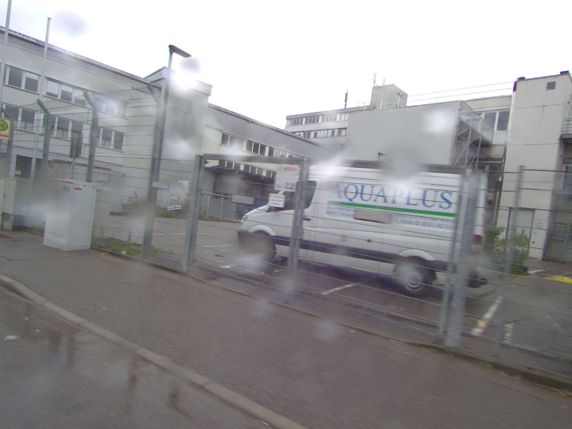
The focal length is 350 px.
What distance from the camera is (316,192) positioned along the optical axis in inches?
317

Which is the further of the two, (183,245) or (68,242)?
(68,242)

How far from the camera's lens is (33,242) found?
9050 mm

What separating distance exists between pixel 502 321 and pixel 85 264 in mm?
7690

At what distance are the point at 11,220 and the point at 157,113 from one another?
6.23 m

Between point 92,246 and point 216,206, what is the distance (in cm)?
400

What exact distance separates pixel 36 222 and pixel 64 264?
468cm

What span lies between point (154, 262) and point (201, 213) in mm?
1657

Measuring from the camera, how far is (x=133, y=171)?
3925 cm

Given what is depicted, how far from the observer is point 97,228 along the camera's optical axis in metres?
9.55

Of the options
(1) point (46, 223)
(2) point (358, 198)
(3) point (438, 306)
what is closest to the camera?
(3) point (438, 306)

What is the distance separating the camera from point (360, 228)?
7.49 meters

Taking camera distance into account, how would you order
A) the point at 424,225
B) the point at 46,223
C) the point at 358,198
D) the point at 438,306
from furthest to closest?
the point at 46,223 > the point at 358,198 > the point at 424,225 > the point at 438,306

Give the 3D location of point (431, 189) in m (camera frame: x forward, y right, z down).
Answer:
(6.95, 2.92, -0.48)

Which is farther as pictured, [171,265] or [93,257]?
[93,257]

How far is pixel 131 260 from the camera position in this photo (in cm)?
754

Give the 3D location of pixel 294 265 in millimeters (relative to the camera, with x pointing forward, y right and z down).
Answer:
(5324, 141, 750)

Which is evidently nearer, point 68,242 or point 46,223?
point 68,242

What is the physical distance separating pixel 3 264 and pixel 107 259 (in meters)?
1.69

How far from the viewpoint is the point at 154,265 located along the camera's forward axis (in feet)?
23.3

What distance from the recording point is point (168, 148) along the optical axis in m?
40.8

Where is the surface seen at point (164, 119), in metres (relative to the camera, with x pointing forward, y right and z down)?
(8.41, -2.79, -2.11)

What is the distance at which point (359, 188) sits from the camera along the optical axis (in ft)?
25.1
